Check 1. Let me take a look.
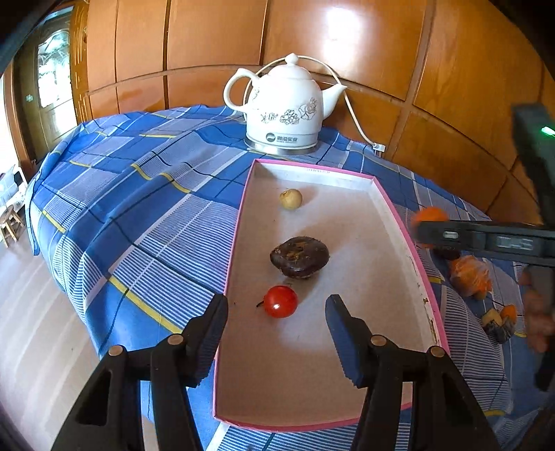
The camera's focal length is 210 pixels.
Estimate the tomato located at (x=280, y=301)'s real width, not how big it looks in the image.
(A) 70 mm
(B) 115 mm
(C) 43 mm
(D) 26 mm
D
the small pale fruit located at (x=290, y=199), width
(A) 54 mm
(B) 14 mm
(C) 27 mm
C
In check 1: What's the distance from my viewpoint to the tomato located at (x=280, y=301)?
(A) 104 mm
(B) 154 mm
B
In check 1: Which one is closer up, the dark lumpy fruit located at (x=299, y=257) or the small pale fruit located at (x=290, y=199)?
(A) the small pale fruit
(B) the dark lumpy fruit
B
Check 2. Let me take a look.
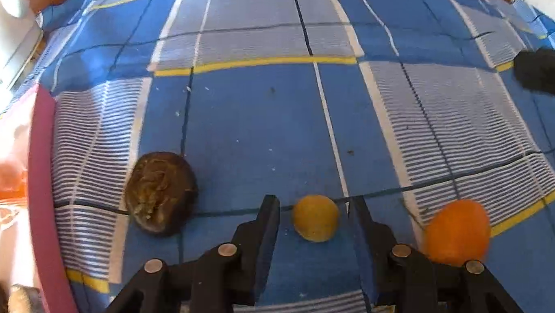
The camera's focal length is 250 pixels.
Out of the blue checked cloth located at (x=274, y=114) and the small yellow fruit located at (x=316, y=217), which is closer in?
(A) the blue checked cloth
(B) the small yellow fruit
B
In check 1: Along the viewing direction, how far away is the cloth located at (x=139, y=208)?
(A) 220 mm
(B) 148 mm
A
